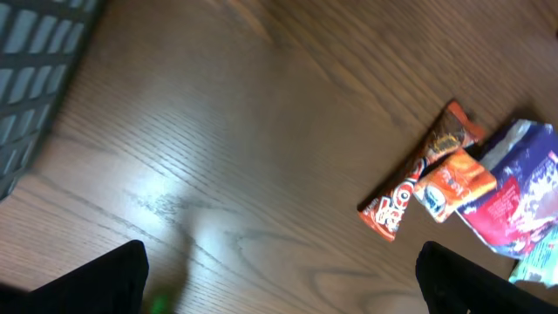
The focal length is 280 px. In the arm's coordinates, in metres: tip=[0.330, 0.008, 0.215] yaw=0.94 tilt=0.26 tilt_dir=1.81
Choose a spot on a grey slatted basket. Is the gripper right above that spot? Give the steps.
Grey slatted basket: pixel (45, 25)
Spot straight below the gripper: (245, 135)
Gap right in the image: about -0.125 m
Gap up in the image: about 0.091 m
Image right, in the arm's axes = (cos(yaw), sin(yaw)) = (cos(0.94), sin(0.94)) = (0.590, 0.808)
Image up, in the arm's axes = (-sin(yaw), cos(yaw)) = (-0.808, 0.590)
Move = gap right * image right + gap up * image up = -0.125 * (0.590, 0.808) + 0.091 * (-0.808, 0.590) = (-0.147, -0.047) m
Target = tip + move = (0.330, 0.008) + (-0.147, -0.047) = (0.183, -0.039) m
Distance to move = sqrt((-0.147)^2 + (-0.047)^2) = 0.154 m
Lined up (within 0.02 m)? 0.154 >= 0.02, so no
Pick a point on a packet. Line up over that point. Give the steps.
Packet: pixel (454, 133)
Spot straight below the gripper: (245, 135)
Gap right in the image: about 0.232 m
Gap up in the image: about 0.004 m
Image right, in the arm's axes = (cos(yaw), sin(yaw)) = (cos(0.94), sin(0.94)) = (0.590, 0.808)
Image up, in the arm's axes = (-sin(yaw), cos(yaw)) = (-0.808, 0.590)
Move = gap right * image right + gap up * image up = 0.232 * (0.590, 0.808) + 0.004 * (-0.808, 0.590) = (0.134, 0.190) m
Target = tip + move = (0.330, 0.008) + (0.134, 0.190) = (0.464, 0.198) m
Distance to move = sqrt(0.134^2 + 0.190^2) = 0.232 m
Already lined up (within 0.02 m)? 0.232 >= 0.02, so no
